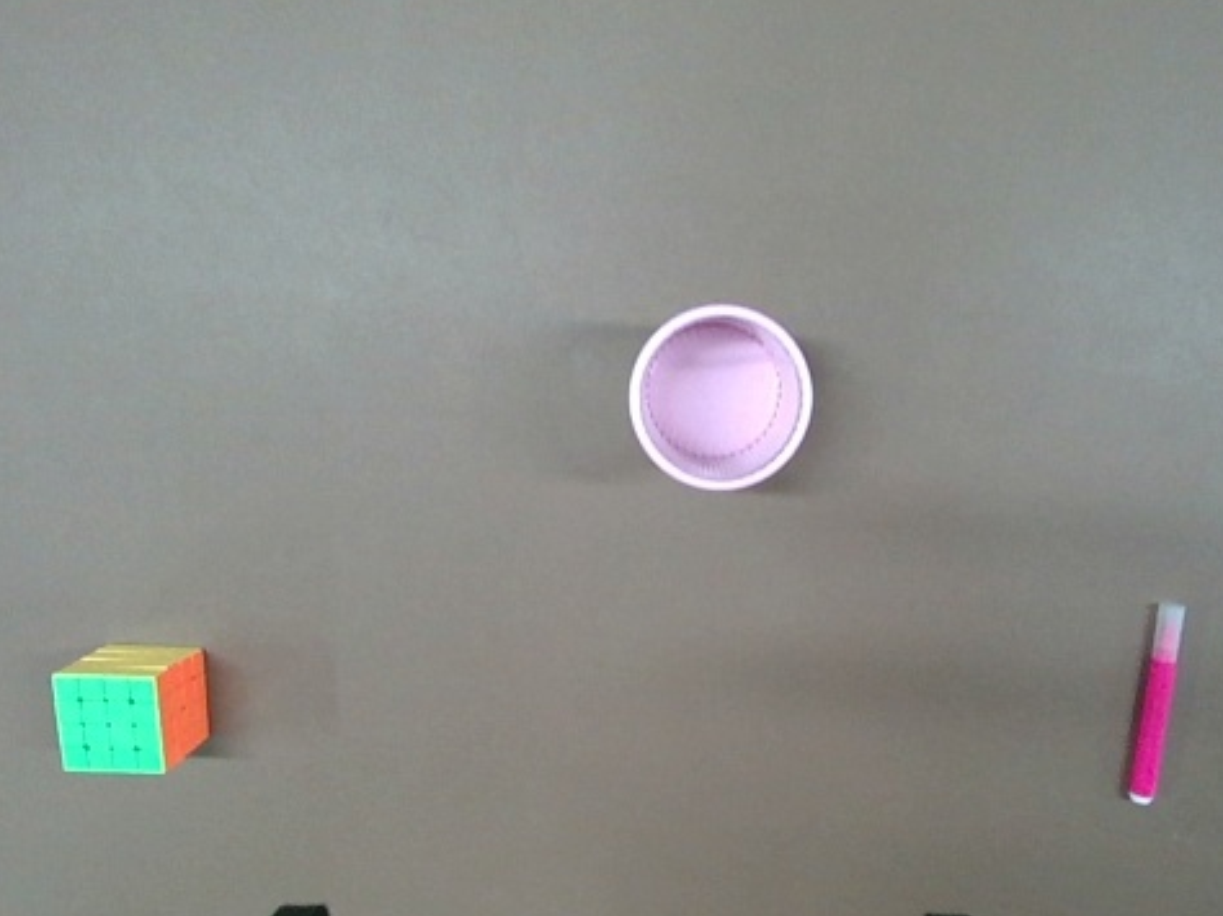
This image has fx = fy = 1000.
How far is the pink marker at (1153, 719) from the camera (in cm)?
64.7
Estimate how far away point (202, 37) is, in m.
0.534
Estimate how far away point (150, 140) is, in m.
0.545
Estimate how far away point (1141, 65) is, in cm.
54.2
